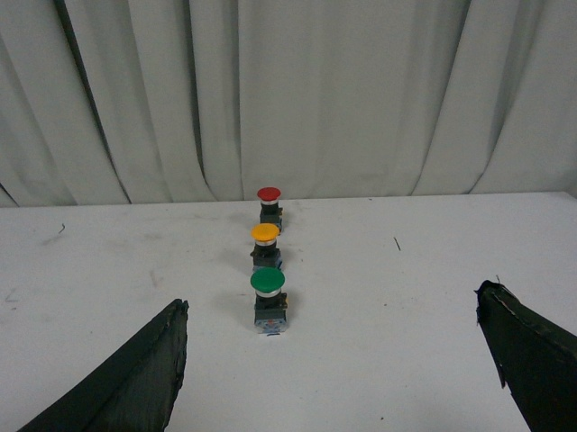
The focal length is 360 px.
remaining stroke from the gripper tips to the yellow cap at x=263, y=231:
34 centimeters
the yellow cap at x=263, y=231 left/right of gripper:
left
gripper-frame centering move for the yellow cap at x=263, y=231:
4 centimeters to the left / 19 centimeters down
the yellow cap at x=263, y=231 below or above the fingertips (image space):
above
